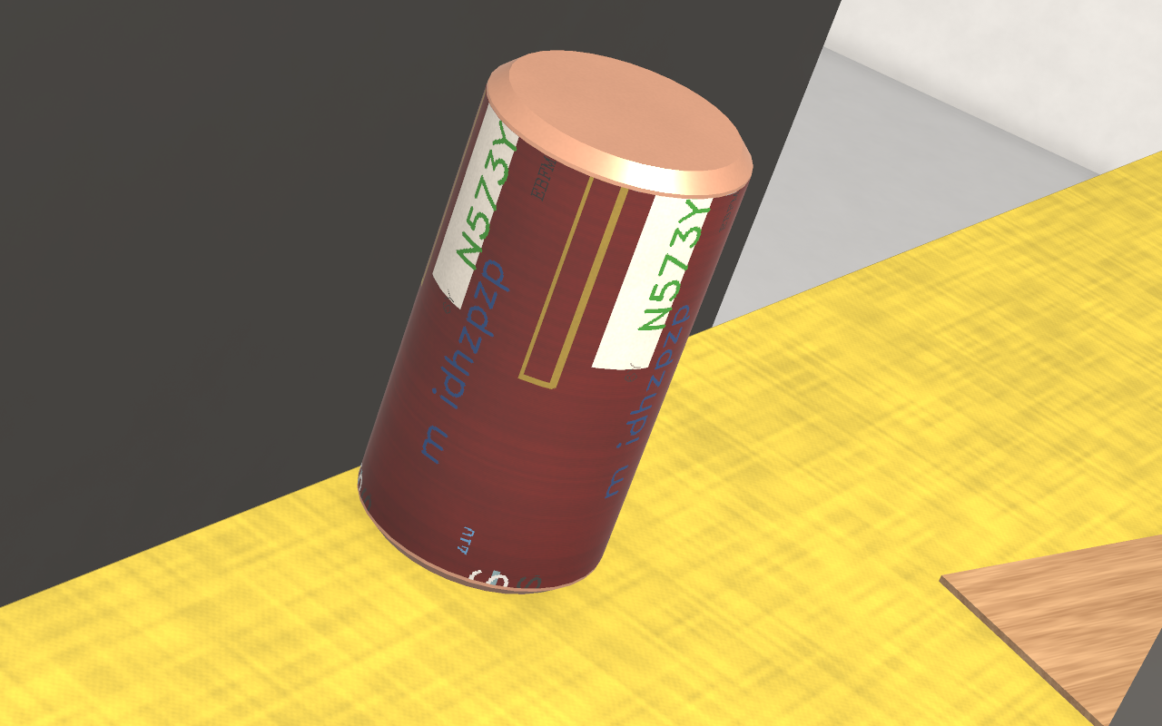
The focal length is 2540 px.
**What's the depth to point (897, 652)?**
67 cm

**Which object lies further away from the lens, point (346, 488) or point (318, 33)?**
Point (318, 33)

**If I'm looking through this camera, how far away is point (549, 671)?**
61 cm

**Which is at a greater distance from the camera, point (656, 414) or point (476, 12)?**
Point (476, 12)

